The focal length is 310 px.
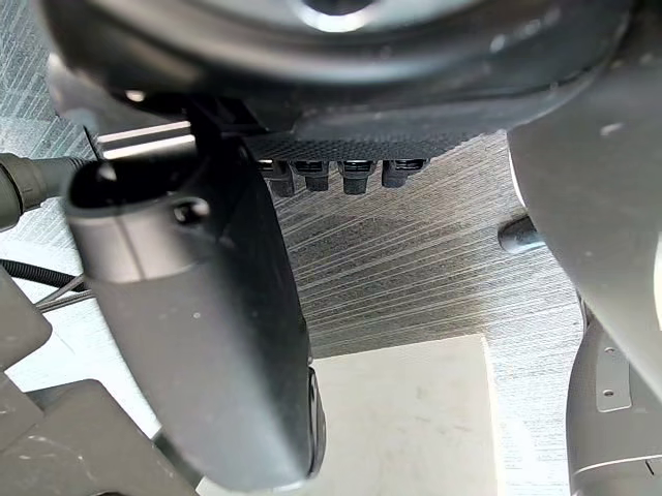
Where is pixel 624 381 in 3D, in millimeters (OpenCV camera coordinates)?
(254, 116, 272)

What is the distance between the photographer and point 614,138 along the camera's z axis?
8.0 cm

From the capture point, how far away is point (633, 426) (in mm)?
247

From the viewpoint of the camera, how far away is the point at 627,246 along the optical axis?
0.098 m

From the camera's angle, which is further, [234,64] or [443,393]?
[443,393]

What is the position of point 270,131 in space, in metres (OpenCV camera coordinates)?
(-0.013, -0.024, 0.061)

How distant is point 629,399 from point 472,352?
1.445 ft

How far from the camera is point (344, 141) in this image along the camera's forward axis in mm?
65

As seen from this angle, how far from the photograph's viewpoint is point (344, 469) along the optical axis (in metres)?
0.585

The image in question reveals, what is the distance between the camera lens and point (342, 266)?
0.855 metres

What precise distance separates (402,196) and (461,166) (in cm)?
13.7

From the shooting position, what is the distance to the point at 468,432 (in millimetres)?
546

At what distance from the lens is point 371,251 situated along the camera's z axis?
806mm

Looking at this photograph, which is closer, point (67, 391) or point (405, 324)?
point (67, 391)

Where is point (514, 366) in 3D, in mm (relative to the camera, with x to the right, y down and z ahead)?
(477, 311, 843)

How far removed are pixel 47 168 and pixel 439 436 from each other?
726 mm

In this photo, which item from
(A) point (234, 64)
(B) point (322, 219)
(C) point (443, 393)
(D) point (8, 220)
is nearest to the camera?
(A) point (234, 64)

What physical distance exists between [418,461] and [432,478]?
3.9cm

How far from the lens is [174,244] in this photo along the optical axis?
0.050m

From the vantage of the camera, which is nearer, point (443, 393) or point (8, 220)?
point (8, 220)

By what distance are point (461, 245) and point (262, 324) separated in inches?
28.62

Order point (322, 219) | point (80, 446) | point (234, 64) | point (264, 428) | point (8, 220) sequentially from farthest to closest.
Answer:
point (322, 219) > point (8, 220) > point (80, 446) > point (264, 428) > point (234, 64)

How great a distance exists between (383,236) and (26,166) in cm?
64.0
